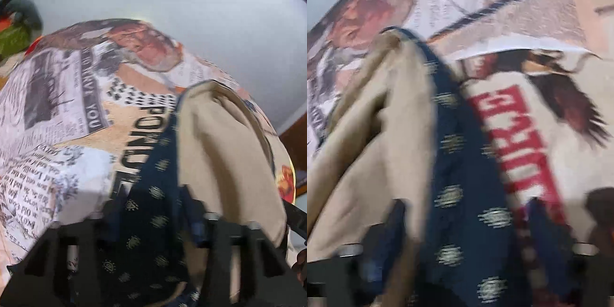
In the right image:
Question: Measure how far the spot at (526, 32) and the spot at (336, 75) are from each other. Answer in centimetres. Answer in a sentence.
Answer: The direct distance between the spot at (526, 32) and the spot at (336, 75) works out to 29.4cm.

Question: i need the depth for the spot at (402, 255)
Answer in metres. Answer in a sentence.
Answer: The camera is separated from the spot at (402, 255) by 0.095m.

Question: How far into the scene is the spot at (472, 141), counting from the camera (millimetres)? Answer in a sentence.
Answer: The estimated depth of the spot at (472, 141) from the camera is 120mm.

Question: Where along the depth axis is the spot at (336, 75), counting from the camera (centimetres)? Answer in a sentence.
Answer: In camera coordinates, the spot at (336, 75) has a depth of 33.1cm.

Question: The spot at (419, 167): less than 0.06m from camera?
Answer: no

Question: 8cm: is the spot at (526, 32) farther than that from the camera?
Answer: yes

